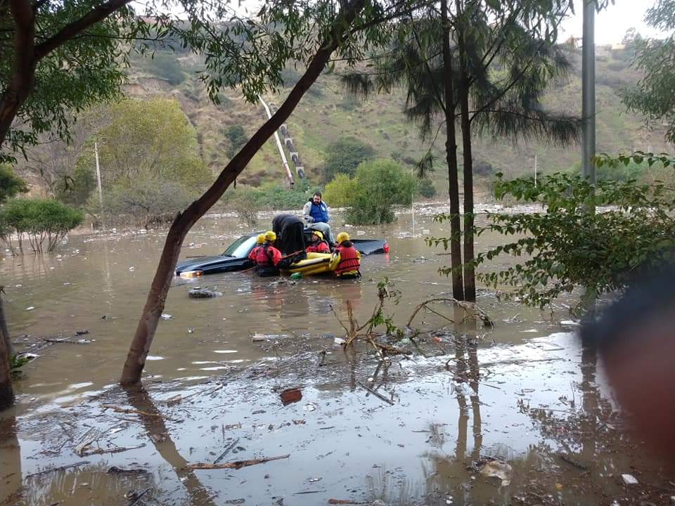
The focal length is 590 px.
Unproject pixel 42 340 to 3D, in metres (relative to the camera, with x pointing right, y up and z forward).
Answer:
(-4.10, -1.22, 8.24)

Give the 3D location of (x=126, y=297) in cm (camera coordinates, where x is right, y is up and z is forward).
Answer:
(-429, -91, 1209)

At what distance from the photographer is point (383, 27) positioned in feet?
19.1

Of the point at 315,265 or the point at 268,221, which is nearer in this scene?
the point at 315,265

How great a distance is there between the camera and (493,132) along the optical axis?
9203mm

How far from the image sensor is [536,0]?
484 centimetres

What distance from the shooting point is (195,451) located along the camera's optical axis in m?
4.30

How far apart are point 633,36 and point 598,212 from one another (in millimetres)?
12203

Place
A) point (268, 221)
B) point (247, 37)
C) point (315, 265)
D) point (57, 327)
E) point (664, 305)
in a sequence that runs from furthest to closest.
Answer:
point (268, 221)
point (315, 265)
point (57, 327)
point (247, 37)
point (664, 305)

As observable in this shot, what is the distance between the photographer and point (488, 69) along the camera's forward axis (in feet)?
29.3

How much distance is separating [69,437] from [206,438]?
110 cm

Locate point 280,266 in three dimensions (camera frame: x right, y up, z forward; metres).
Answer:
(-1.29, -0.31, 13.52)

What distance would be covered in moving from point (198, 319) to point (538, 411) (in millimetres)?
5953

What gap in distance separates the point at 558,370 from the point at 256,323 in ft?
15.0

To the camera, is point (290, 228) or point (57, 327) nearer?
point (57, 327)

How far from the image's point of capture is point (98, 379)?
20.5ft

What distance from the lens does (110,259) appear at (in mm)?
19531

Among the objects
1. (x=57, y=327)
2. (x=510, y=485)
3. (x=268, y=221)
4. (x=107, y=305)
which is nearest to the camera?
(x=510, y=485)

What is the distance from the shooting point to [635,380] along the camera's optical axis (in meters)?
4.93

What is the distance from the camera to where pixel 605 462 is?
3896 millimetres

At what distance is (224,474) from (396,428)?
1379 mm

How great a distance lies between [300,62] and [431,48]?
8.90ft

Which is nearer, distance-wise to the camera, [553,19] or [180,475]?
[180,475]
